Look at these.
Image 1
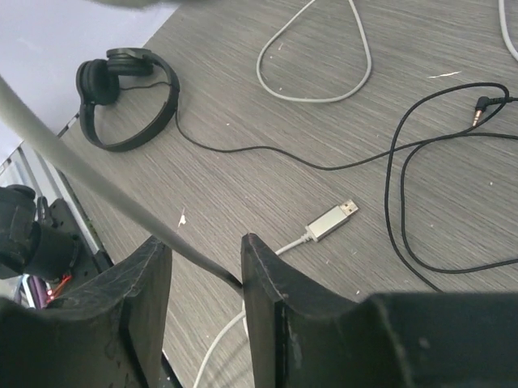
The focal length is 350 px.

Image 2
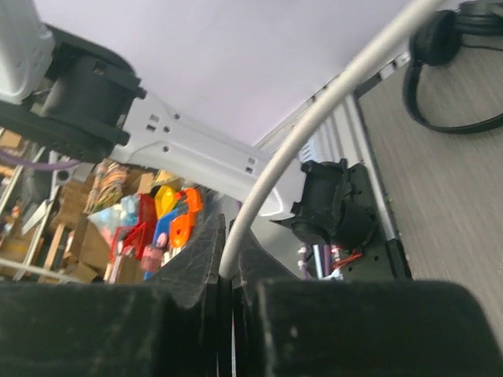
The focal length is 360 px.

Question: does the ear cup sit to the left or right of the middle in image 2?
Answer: right

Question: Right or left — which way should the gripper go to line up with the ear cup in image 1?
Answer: left

